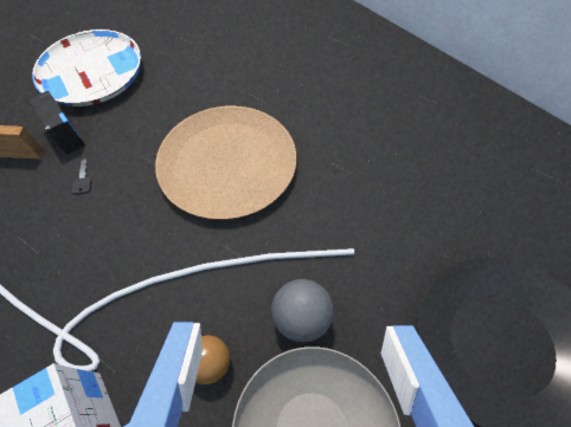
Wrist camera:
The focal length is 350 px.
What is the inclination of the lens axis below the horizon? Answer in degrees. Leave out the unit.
60
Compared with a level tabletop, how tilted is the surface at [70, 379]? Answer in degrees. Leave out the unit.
90
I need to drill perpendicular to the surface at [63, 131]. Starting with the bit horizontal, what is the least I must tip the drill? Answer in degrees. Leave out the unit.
0
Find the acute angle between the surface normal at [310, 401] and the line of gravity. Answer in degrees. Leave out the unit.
0
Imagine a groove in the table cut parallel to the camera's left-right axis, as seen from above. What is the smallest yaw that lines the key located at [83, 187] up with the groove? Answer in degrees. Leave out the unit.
82
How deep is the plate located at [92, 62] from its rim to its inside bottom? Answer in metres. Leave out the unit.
0.015
